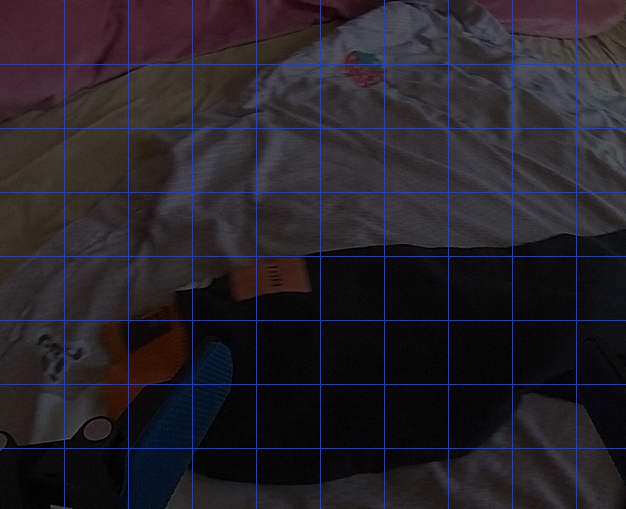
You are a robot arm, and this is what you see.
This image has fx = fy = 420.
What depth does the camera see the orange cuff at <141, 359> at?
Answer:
Depth: 8.1in.
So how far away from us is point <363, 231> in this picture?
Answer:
Roughly 10.6in from the viewpoint.
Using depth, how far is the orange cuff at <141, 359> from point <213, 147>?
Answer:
I get 6.5in.
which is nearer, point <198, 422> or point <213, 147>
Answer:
Pretty sure it's point <198, 422>.
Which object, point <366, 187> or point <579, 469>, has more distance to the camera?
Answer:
Point <366, 187>, it's more distant.
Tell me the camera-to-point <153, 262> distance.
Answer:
I'd say 10.0in.
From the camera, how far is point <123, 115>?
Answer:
Maybe 14.1in.
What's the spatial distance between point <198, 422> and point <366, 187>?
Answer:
Somewhere around 9.1in.
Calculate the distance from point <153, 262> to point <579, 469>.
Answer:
Close to 10.9in.
